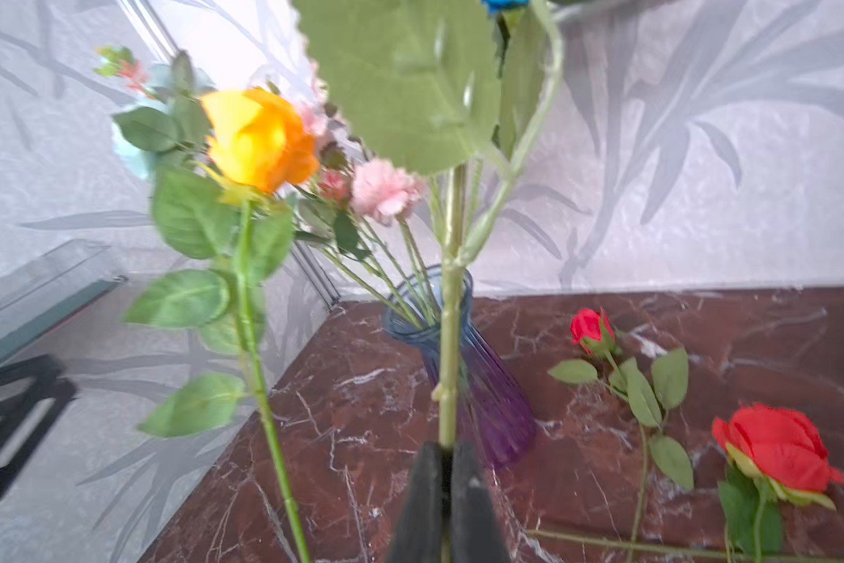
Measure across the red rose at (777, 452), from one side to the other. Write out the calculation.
True size: about 5.6 cm
Edges: (768, 477), (793, 410)
Apparent size = sqrt((793 - 768)^2 + (477 - 410)^2) = 72 px
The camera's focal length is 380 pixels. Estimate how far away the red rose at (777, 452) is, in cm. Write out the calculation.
Distance from the camera = focal length * true size / apparent size = 380 * 5.6 / 72 = 29.6 cm
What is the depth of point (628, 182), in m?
0.526
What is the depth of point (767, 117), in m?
0.423
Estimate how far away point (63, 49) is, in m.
0.619
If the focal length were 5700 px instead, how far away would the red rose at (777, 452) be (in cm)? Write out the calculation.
Distance from the camera = focal length * true size / apparent size = 5700 * 5.6 / 72 = 443.3 cm
